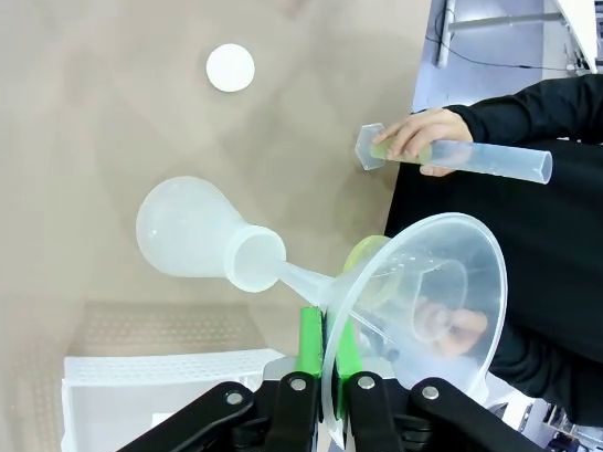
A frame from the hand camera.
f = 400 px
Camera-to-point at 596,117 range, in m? 0.486 m, roughly.
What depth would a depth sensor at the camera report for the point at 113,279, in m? 0.377 m.
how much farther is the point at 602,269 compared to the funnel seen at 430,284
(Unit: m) Close to 0.229 m.
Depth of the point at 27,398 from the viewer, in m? 0.326 m.
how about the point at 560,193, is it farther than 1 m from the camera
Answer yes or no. No.
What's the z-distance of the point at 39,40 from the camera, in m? Maybe 0.292 m.
